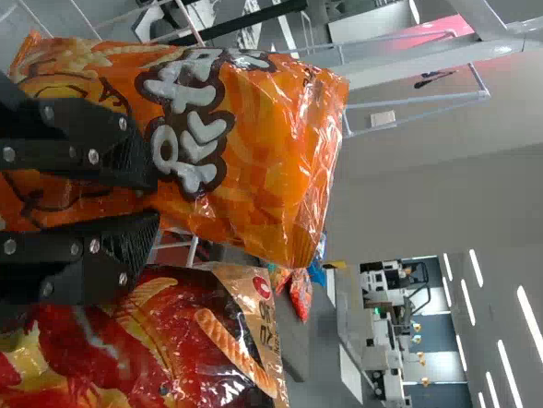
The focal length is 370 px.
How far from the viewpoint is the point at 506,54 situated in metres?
0.250

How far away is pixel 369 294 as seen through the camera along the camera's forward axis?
788.1cm

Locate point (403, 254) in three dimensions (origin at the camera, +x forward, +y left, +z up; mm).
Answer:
(2027, -741, -283)

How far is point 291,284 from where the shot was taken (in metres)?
1.233

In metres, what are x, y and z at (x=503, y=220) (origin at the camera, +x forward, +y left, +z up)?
(1.761, -1.150, -0.080)

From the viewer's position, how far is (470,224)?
71.16 inches

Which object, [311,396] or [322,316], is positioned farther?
[322,316]

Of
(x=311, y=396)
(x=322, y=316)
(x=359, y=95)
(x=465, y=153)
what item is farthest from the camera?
(x=322, y=316)

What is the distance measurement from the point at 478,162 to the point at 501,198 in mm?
260

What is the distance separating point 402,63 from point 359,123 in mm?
1564

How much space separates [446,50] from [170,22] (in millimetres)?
2380

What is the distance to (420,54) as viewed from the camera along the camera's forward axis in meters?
0.258

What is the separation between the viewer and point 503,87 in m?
1.639

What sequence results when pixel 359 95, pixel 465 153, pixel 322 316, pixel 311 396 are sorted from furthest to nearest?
pixel 322 316
pixel 311 396
pixel 359 95
pixel 465 153

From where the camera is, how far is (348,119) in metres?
1.764

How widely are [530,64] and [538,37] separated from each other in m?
1.843

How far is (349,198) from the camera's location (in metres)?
1.760

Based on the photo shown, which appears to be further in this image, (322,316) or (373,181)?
(322,316)

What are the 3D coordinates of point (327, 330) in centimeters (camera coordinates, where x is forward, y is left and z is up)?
(517.4, -80.2, -181.0)

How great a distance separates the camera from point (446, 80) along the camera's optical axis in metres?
1.617

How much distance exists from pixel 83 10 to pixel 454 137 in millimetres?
1726

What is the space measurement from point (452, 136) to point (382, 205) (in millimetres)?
445
